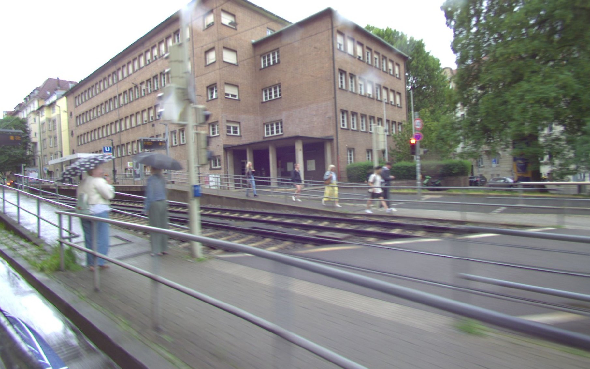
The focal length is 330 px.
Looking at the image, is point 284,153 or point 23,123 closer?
point 284,153

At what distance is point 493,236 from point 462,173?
23100 millimetres

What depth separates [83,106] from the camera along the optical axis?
5401cm

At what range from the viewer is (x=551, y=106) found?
592 inches

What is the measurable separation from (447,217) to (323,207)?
16.1ft

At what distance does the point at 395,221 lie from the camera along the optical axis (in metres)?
9.57

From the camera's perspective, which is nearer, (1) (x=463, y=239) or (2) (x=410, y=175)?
(1) (x=463, y=239)

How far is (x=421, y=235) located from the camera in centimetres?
829

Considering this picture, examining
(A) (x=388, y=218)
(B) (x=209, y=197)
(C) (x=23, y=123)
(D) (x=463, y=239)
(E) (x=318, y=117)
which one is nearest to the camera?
(D) (x=463, y=239)

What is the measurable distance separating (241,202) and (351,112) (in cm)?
1770

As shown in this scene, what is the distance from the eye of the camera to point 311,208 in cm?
1263

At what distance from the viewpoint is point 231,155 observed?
29.9m

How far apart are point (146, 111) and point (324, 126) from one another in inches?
932

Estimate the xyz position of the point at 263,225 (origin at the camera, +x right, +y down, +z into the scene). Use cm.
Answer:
(-96, 119, 986)

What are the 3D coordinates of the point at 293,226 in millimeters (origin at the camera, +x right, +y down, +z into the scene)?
(-57, 1217, 9776)

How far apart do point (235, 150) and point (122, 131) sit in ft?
76.3

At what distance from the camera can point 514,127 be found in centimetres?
1784

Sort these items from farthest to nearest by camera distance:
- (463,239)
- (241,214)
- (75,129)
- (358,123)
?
(75,129)
(358,123)
(241,214)
(463,239)

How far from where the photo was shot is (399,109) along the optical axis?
123 feet

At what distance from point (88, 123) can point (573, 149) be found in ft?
196

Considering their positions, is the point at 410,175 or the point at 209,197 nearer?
the point at 209,197

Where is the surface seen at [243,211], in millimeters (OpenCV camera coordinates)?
(-2153, 1109, 13608)

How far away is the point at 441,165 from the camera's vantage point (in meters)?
25.9
